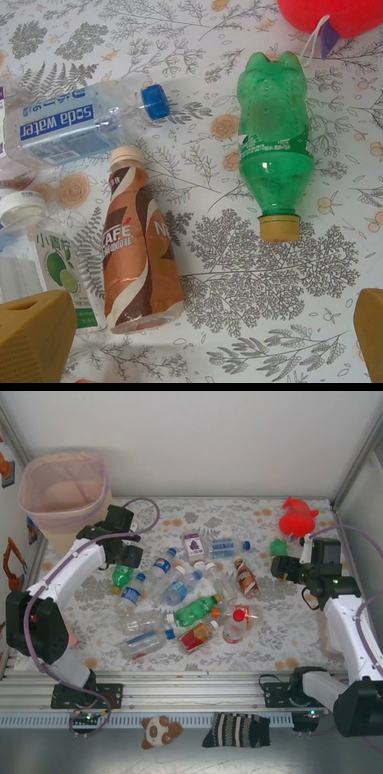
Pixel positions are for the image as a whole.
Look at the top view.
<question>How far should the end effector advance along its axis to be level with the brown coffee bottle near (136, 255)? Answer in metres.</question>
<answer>0.121 metres.</answer>
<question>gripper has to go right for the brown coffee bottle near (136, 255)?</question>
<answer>No.</answer>
